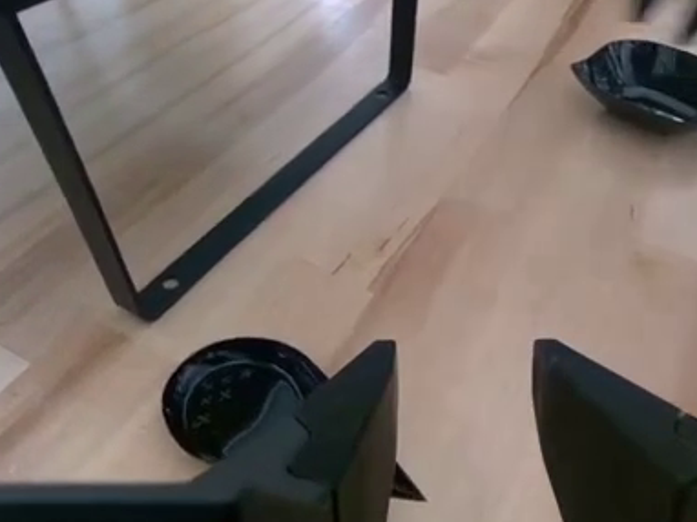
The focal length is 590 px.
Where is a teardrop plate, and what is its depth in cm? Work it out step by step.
Location: (238, 396)
Opposite edges: (171, 430), (297, 349)
Size in the image = √((297 − 171)² + (430 − 349)²) = 150 px
True size ≈ 4.9 cm
Depth = focal length × true size / size in the image = 590 × 4.9 / 150 = 19.3 cm
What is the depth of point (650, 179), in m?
0.322
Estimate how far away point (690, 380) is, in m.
0.236
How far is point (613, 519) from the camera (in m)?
0.071
